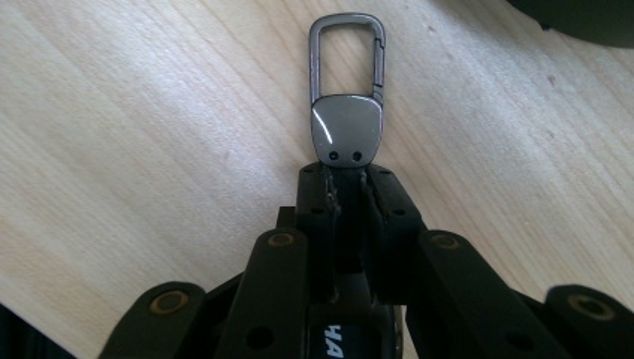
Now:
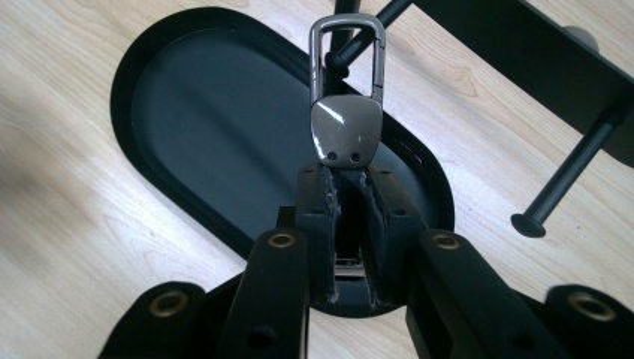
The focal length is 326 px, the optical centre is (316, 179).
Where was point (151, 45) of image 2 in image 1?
out of view
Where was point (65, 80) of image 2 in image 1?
out of view
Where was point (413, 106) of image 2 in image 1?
out of view
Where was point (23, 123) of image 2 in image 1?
out of view
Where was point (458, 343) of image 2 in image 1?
on the gripper
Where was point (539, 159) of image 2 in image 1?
out of view
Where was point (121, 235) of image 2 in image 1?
out of view
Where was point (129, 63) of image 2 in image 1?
out of view
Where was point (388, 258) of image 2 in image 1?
on the gripper
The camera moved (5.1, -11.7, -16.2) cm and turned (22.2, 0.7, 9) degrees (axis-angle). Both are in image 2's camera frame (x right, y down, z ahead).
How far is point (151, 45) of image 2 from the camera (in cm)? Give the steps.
Match in image 1: out of view, so can't triangulate
Estimated depth: about 26.5 cm
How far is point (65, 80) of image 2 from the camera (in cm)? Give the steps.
Match in image 1: out of view, so can't triangulate
Estimated depth: about 28.1 cm
